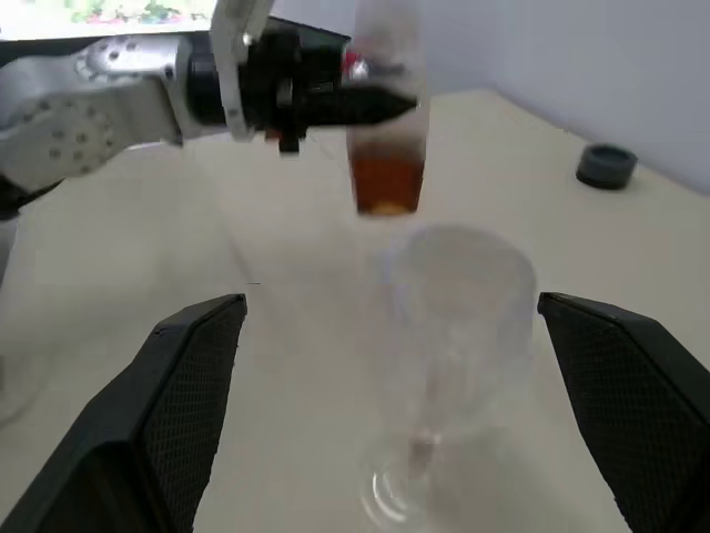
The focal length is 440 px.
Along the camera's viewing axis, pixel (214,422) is 3.1 in out.
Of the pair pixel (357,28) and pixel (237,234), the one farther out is pixel (237,234).
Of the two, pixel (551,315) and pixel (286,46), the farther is pixel (286,46).
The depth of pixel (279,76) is 9.9 in.
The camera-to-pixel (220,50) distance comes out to 9.0 in.
